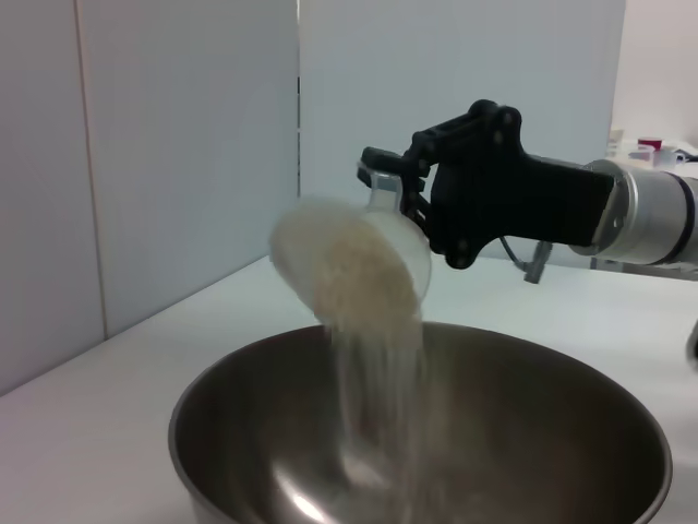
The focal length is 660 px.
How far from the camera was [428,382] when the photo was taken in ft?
1.36

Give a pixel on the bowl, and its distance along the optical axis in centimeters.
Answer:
(568, 459), 35.5 centimeters

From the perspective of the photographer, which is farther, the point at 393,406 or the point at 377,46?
the point at 377,46

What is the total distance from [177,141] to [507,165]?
38.9 centimetres

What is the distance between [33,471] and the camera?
0.41 meters

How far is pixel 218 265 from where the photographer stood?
76.2 cm

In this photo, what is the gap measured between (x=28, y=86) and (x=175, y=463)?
346mm

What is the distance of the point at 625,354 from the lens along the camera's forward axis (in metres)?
0.58

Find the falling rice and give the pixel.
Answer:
(380, 376)

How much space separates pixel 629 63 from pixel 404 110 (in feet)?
5.75

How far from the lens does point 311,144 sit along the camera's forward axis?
2.957ft

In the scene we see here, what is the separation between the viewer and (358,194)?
2.960 feet

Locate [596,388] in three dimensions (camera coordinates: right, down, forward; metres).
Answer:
(0.133, 0.065, 0.351)

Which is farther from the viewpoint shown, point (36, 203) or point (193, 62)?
point (193, 62)

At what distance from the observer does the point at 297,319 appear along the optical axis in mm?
656

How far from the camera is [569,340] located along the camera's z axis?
61.3cm

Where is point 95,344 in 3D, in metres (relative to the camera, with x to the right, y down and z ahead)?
(-0.218, 0.071, 0.593)

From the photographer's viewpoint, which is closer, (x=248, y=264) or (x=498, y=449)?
(x=498, y=449)

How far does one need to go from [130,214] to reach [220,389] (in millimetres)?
314
